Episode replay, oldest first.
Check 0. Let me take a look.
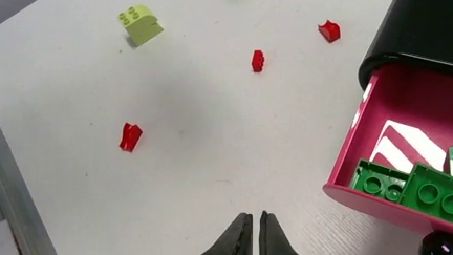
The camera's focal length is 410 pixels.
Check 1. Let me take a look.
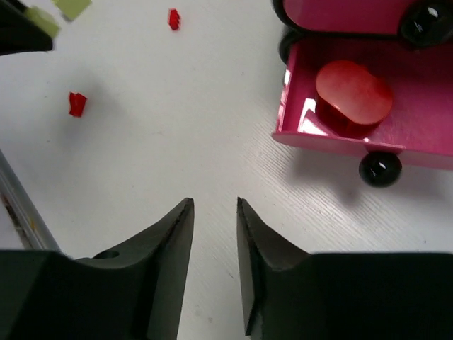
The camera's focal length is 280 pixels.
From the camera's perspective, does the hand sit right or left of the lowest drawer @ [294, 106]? left
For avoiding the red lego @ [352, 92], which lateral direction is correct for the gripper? left
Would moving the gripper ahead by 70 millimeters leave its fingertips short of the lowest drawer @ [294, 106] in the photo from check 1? Yes.
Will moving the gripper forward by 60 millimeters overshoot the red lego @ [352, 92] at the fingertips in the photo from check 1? No.
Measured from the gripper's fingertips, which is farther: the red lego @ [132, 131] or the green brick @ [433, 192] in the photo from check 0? red lego
